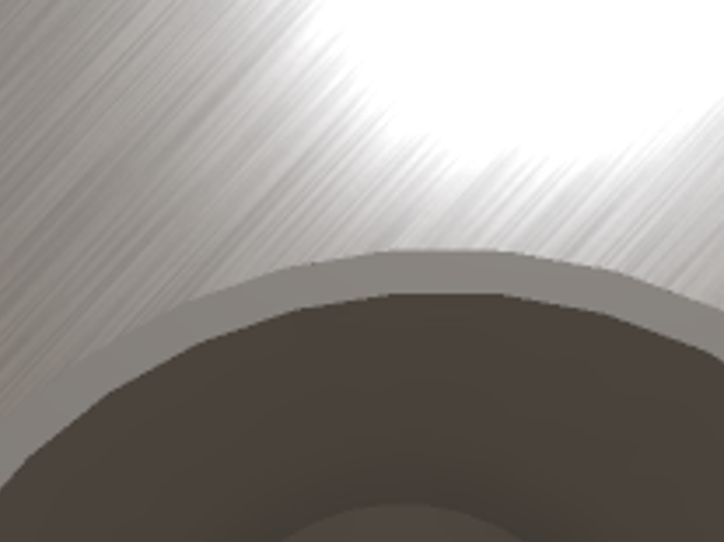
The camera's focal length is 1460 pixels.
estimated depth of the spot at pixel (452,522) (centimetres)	19
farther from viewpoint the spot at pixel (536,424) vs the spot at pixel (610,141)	spot at pixel (610,141)
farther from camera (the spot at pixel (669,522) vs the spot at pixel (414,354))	spot at pixel (669,522)
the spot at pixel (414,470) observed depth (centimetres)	16
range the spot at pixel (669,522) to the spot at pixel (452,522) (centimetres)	5
